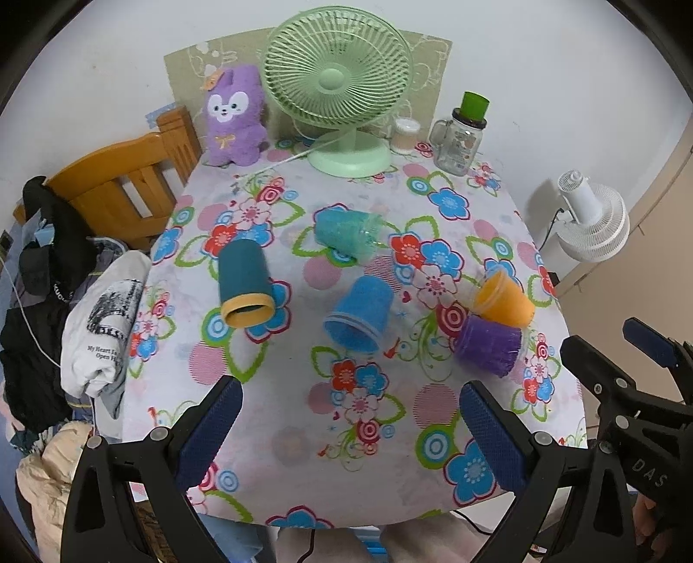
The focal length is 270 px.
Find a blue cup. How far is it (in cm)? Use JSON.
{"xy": [361, 314], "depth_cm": 27.2}
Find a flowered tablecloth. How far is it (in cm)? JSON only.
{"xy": [373, 433], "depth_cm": 28.3}
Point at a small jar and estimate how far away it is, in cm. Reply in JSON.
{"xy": [406, 134], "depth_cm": 47.6}
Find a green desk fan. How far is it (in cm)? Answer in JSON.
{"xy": [338, 82], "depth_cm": 26.7}
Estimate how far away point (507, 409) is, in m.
0.30
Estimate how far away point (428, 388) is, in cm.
30.8
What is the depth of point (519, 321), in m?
0.31
